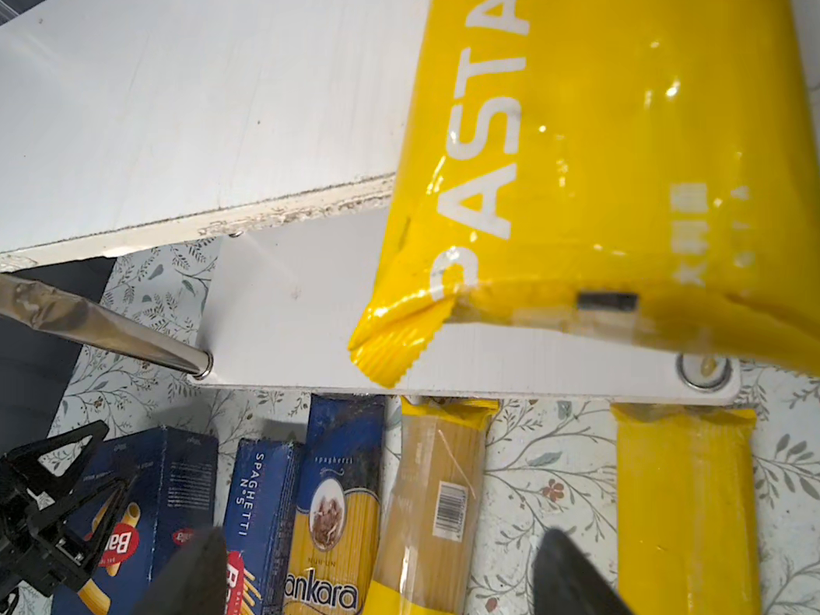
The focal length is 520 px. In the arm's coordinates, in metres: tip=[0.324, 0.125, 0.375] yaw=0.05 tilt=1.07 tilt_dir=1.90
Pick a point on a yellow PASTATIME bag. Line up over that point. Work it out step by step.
Yellow PASTATIME bag: at (614, 87)
Spot straight below the gripper: (414, 562)
Error right in the picture ≈ 0.059 m
Error up in the picture ≈ 0.069 m
Picture right, in the arm's axes = (cos(yaw), sin(yaw)) = (cos(0.05), sin(0.05)) = (0.999, 0.050)
Picture up, in the arm's axes = (-sin(yaw), cos(yaw)) = (-0.050, 0.999)
Move = error right · picture right + error up · picture up = 0.059 · (0.999, 0.050) + 0.069 · (-0.050, 0.999) = (0.055, 0.072) m
Goal = tip + move = (0.324, 0.125) + (0.055, 0.072) = (0.379, 0.197) m
Distance to move = √(0.055² + 0.072²) = 0.091 m
Already lined up (within 0.02 m)? 0.091 ≥ 0.02, so no
